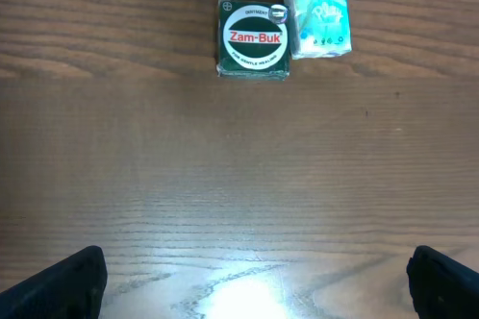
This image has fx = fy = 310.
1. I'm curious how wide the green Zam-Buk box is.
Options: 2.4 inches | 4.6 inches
2.4 inches
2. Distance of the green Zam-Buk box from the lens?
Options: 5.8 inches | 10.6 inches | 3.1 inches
10.6 inches
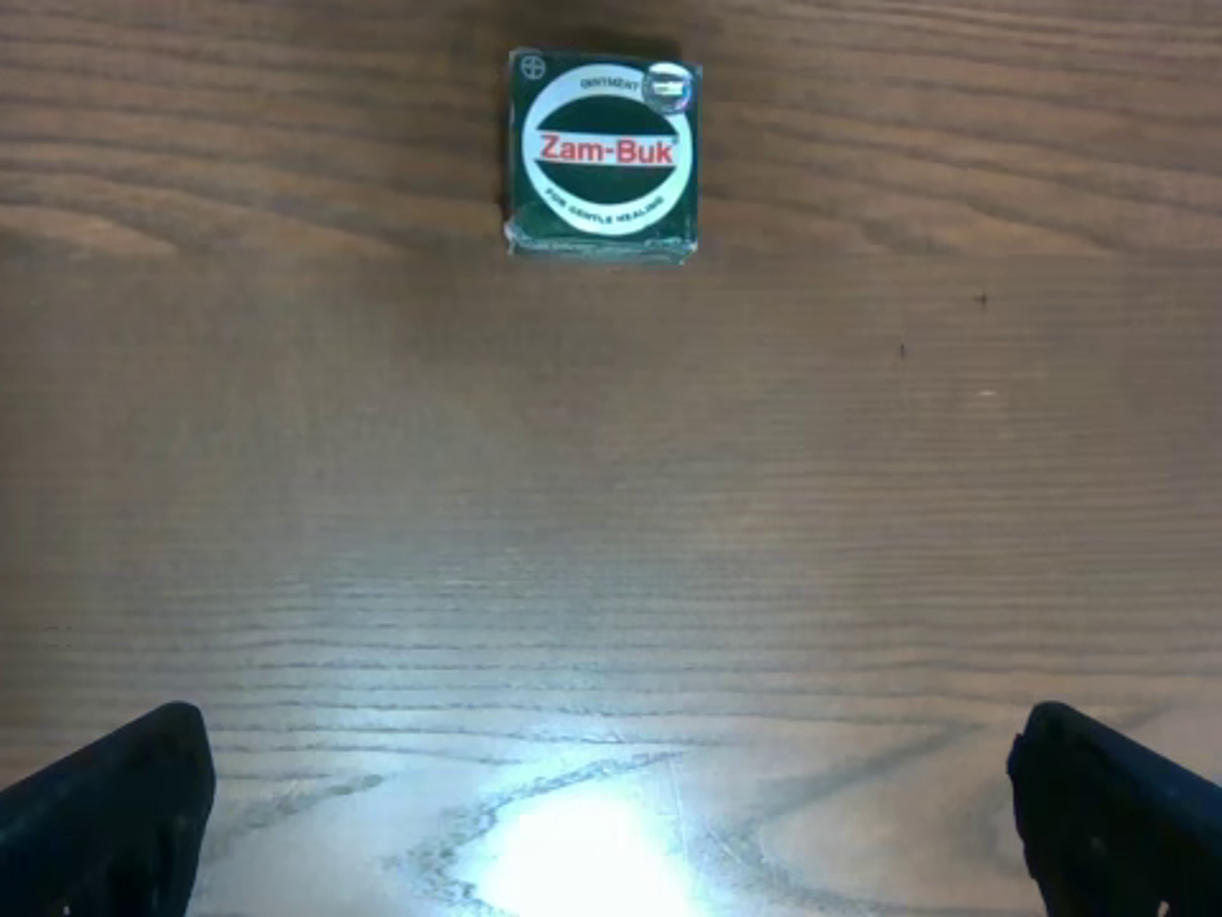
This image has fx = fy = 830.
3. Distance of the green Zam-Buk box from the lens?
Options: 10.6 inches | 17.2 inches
10.6 inches
